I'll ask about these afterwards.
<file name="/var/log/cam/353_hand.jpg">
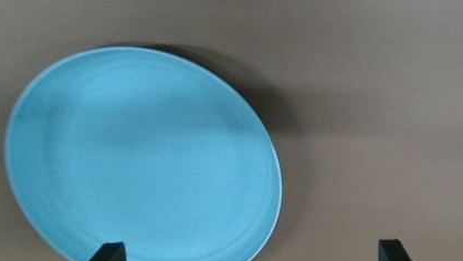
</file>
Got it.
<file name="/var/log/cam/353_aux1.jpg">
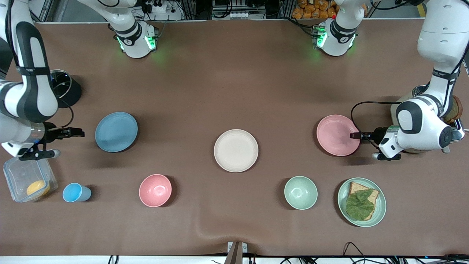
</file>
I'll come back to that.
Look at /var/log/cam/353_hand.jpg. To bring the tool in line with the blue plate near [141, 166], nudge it left.
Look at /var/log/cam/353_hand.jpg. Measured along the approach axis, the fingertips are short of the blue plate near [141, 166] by 162 millimetres.
